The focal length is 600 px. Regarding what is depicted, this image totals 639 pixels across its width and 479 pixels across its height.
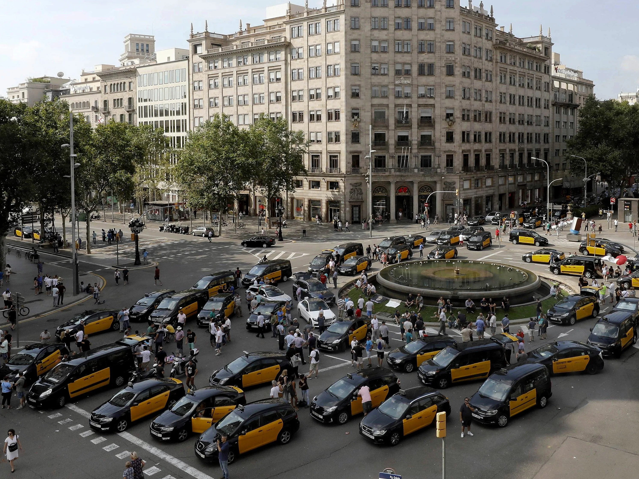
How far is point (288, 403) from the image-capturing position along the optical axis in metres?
20.4

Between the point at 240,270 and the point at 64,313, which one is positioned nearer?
the point at 64,313

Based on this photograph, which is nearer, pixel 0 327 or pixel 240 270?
pixel 0 327

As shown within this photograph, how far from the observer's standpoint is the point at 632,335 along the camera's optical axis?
29096mm

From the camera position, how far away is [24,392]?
80.8 ft

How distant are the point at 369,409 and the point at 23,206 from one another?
3906 cm

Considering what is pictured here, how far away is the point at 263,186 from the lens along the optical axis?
77393 mm

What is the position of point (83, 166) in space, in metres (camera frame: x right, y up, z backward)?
(-23.12, 7.20, -60.35)

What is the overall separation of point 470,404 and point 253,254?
4036 centimetres

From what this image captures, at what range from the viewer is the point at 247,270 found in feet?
163

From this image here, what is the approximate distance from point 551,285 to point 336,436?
2810cm

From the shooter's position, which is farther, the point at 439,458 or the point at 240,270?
the point at 240,270

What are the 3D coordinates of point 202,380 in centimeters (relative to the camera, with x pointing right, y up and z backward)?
(-500, -606, -2610)

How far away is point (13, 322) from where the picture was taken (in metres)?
35.6

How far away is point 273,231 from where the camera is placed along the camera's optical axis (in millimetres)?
77824

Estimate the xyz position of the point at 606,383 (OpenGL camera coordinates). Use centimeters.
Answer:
(1195, -600, -2434)

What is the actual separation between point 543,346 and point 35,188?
3795 cm

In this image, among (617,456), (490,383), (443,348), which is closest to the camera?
(617,456)

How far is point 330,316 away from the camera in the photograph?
33.8m

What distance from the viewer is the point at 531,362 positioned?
76.7 ft

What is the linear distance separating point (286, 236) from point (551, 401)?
51.5 meters

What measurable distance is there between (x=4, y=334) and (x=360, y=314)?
59.7 feet

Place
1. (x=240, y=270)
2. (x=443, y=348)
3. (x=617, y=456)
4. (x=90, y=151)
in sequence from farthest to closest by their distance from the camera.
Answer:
(x=90, y=151)
(x=240, y=270)
(x=443, y=348)
(x=617, y=456)
